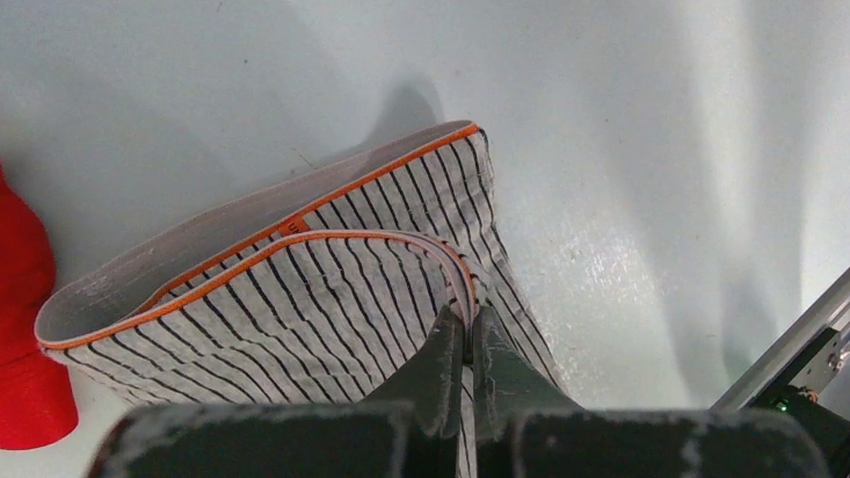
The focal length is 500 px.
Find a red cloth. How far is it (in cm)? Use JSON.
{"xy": [27, 395], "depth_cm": 15.3}
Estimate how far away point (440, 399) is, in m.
0.08
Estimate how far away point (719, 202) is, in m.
0.32
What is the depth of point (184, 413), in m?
0.03
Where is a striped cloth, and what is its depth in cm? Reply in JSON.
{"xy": [269, 306], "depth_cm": 17.9}
